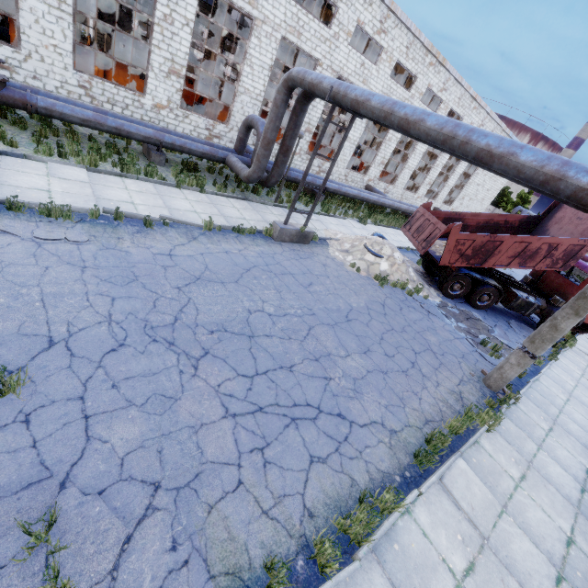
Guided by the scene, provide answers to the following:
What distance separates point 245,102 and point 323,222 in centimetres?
862

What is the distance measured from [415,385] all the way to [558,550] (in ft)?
11.4

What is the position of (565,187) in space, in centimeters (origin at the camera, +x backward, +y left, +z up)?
(-504, -466, 182)

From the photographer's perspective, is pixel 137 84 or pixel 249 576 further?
pixel 137 84

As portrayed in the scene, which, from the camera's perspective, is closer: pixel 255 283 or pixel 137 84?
pixel 255 283

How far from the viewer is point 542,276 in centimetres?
1438

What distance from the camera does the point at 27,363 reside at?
4152 millimetres

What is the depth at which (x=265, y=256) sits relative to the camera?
31.9 ft

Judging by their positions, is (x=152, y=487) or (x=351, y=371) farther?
(x=351, y=371)

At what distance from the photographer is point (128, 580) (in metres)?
2.91

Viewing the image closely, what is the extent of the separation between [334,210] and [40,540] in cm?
1738

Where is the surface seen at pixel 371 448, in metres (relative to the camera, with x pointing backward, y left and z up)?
(-5.30, -1.40, -2.79)

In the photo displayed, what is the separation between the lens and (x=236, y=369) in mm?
5523

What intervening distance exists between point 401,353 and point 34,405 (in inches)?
308

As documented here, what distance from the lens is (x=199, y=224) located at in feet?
31.1

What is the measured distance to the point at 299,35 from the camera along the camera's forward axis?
16.3m

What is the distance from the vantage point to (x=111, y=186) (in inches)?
372

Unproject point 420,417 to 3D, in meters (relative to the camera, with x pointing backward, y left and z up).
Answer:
(-6.46, -2.78, -2.72)

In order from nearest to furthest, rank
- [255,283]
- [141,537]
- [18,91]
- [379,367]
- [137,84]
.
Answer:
[141,537]
[379,367]
[255,283]
[18,91]
[137,84]

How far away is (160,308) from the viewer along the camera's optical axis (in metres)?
6.01

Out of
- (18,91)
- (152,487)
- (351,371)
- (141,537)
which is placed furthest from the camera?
(18,91)

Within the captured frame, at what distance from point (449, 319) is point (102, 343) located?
11545mm

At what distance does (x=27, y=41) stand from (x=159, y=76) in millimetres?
4830
